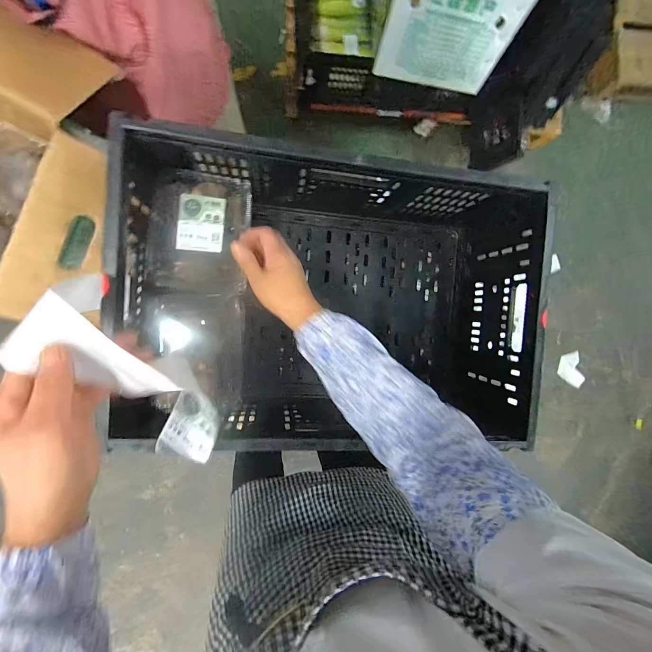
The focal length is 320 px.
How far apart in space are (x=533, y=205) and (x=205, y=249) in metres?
0.503

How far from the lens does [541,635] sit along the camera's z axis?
167 mm

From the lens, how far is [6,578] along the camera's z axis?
0.201 meters

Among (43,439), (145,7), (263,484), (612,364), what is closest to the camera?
(43,439)

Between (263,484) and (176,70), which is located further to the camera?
(263,484)

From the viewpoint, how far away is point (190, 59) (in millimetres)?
543

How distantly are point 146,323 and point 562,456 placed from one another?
1662mm

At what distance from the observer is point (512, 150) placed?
103.6 centimetres

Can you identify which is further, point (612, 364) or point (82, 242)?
point (612, 364)

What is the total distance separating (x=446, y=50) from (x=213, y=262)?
766mm

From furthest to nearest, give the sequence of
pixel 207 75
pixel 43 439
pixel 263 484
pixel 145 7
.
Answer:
pixel 263 484, pixel 207 75, pixel 145 7, pixel 43 439

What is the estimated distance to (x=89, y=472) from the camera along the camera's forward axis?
24.4 centimetres

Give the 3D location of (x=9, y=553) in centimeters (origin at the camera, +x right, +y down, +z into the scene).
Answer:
(-20.1, 14.4, 20.5)

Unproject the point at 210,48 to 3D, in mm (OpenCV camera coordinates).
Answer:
(-199, -480, 556)

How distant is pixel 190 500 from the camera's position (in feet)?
3.911

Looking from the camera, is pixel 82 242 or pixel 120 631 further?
pixel 120 631

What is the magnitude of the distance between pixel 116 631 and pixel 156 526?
1.382ft

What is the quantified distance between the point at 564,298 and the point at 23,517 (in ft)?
5.355

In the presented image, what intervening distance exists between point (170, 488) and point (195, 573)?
0.332 meters

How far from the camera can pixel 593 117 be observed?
128.9 cm

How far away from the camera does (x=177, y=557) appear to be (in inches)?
46.82

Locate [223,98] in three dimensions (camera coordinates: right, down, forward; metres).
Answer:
(-0.218, -0.485, 0.687)

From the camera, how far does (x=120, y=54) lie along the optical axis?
49.3cm
